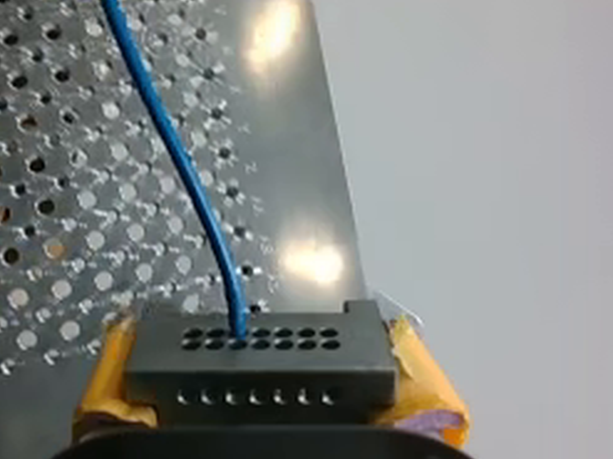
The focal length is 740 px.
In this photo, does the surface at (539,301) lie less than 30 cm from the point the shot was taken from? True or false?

False

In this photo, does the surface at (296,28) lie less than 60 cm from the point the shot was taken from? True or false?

True

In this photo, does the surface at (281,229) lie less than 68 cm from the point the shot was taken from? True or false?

True

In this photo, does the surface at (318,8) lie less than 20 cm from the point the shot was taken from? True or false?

False

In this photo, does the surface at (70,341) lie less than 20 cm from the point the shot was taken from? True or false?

False

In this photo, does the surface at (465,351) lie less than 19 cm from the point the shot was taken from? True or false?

False

